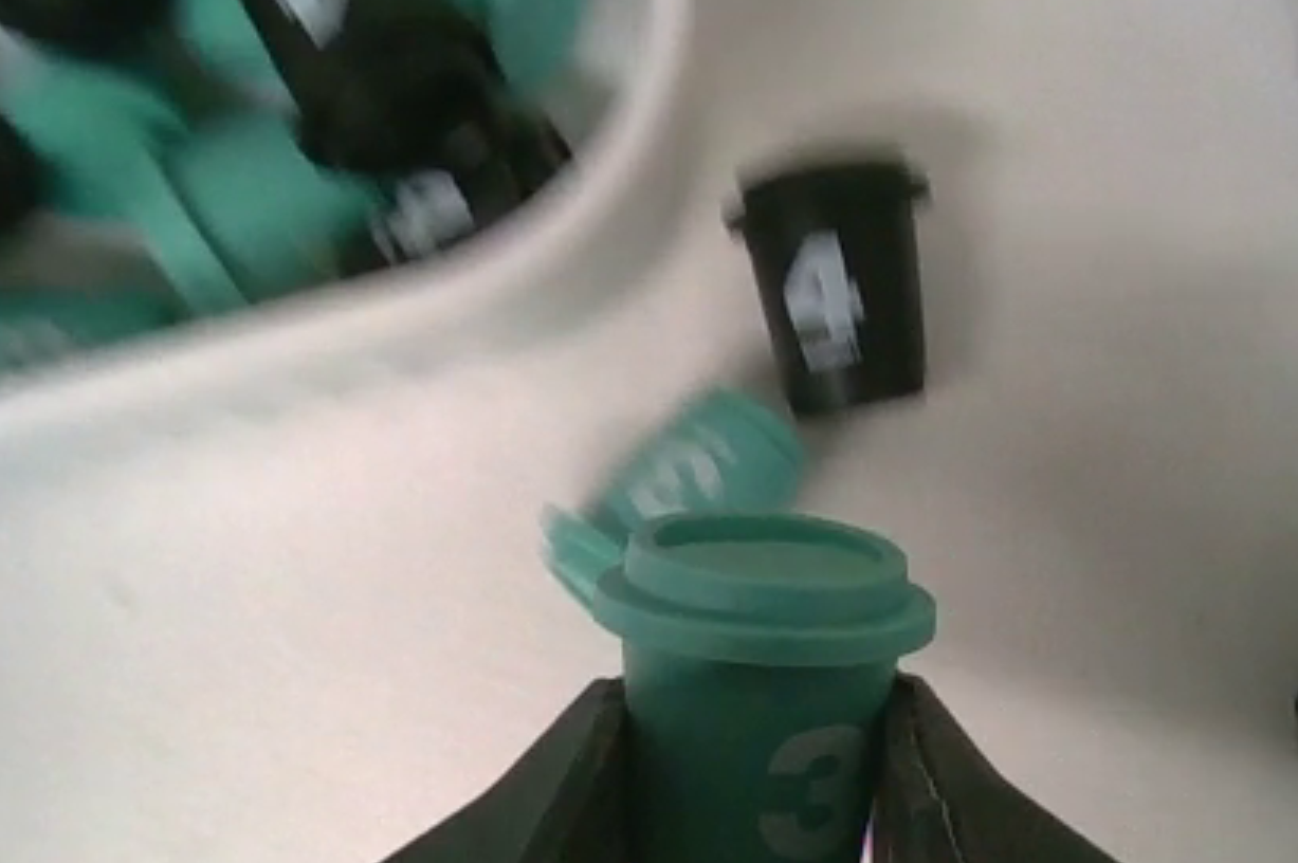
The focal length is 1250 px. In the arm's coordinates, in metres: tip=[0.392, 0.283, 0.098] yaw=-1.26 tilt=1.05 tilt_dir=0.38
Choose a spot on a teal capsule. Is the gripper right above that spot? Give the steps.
Teal capsule: pixel (753, 750)
Going straight down, the gripper lands at: (779, 740)
Gap right in the image ~ 0.009 m (as if seen from straight overhead; perspective puts the point's pixel left of the landing spot)
Gap up in the image ~ -0.005 m
Image right, in the arm's axes = (cos(yaw), sin(yaw)) = (cos(-1.26), sin(-1.26)) = (0.306, -0.952)
Image up, in the arm's axes = (-sin(yaw), cos(yaw)) = (0.952, 0.306)
Move = gap right * image right + gap up * image up = 0.009 * (0.306, -0.952) + (-0.005) * (0.952, 0.306) = (-0.002, -0.010) m
Target = tip + move = (0.392, 0.283) + (-0.002, -0.010) = (0.390, 0.273) m
Distance to move = sqrt((-0.002)**2 + (-0.010)**2) = 0.010 m
Lined up (within 0.02 m)? 0.010 < 0.02, so yes
